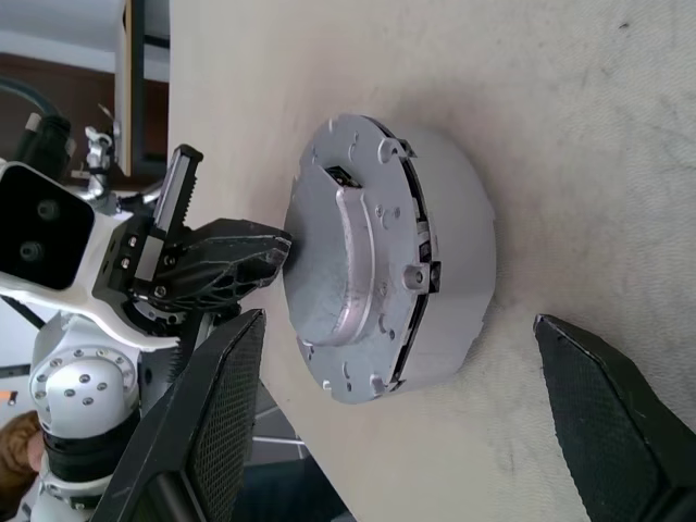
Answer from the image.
* **the spot at 191,248 observed depth:** 156 mm
* **camera-nearest of the spot at 429,357 and the spot at 654,61:** The spot at 654,61
* **the spot at 191,248 to the spot at 485,339 straight line:** 105 mm
* **shallower of the spot at 679,373 and the spot at 533,504:** The spot at 679,373
* **the spot at 335,372–the spot at 533,504 distance:** 62 mm
* **depth to the spot at 335,372:** 130 mm
* **measured depth of the spot at 485,339:** 121 mm
